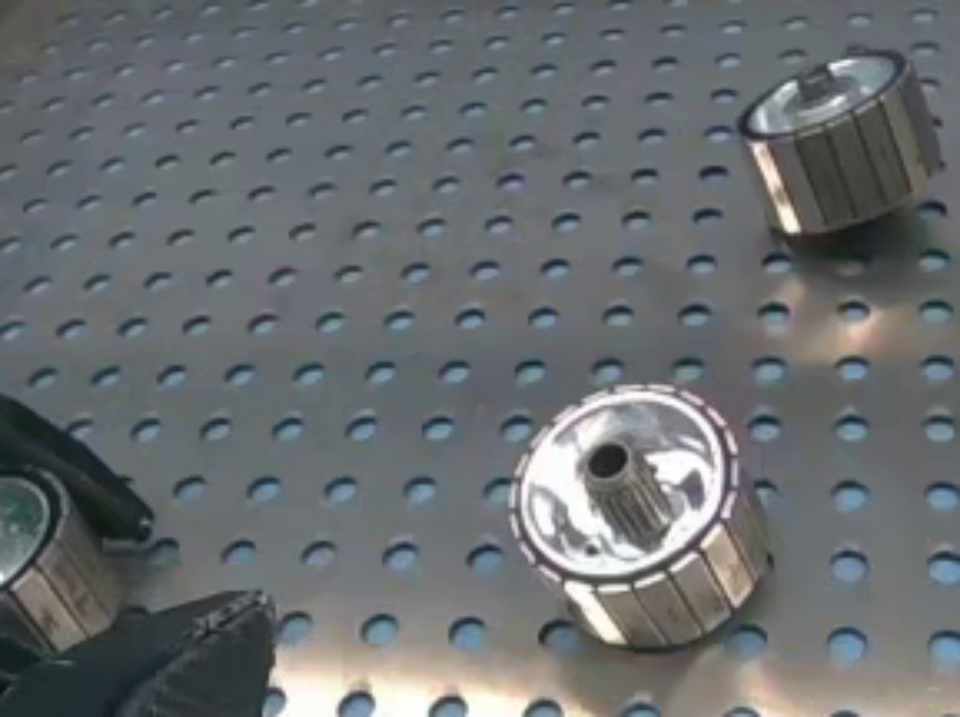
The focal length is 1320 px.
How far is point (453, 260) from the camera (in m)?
0.30
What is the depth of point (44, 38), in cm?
40.7
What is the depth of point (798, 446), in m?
0.25
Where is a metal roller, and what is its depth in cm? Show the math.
Position in the image: (842, 144)
Edge pixels: (760, 170), (927, 114)
Size in the image = sqrt((927 - 760)^2 + (170 - 114)^2) = 176 px
Real size: about 3.5 cm
Distance from the camera = focal length * real size / size in the image = 1320 * 3.5 / 176 = 26.2 cm
